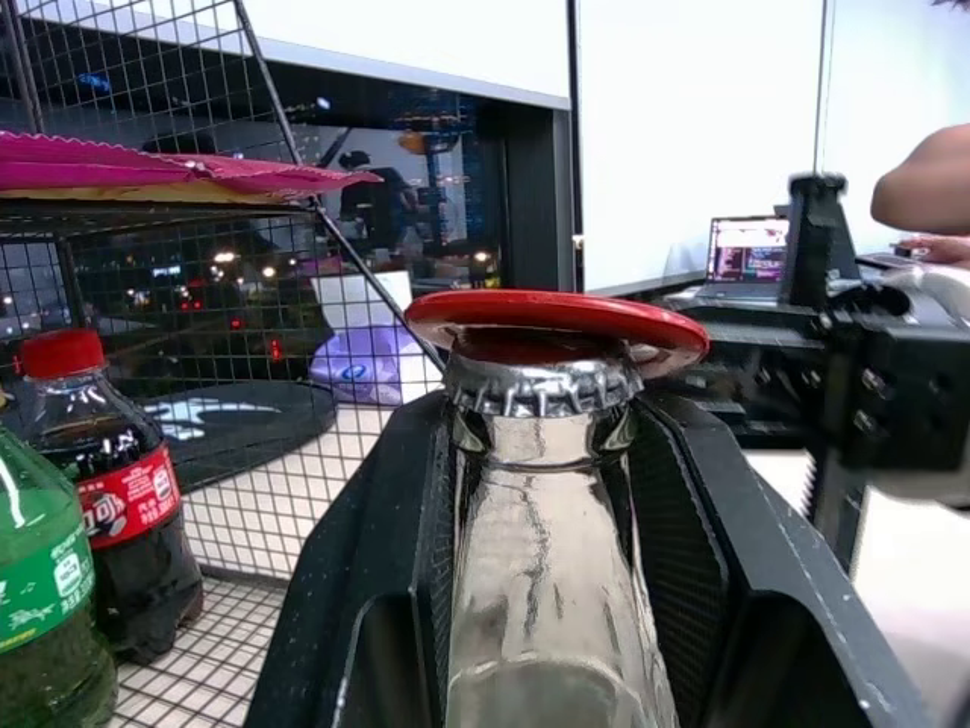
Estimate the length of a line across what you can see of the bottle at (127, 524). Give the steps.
True span ≈ 15.8 cm
Endpoints: (55, 332), (172, 643)
Apparent span = √((172 − 55)² + (643 − 332)²) = 332 px
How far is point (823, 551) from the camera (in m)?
0.060
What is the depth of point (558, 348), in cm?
7.4
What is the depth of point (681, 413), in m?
0.080
